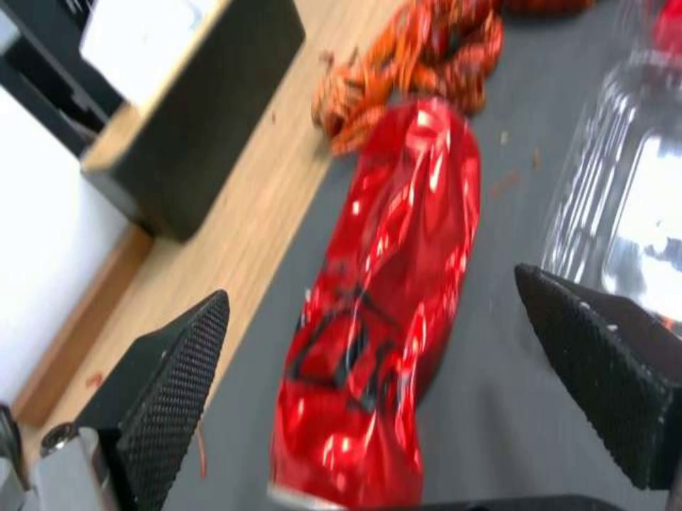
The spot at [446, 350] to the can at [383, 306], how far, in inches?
~1.8 inches
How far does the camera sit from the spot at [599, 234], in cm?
~15.1 centimetres
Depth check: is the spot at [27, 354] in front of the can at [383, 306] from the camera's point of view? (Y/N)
N
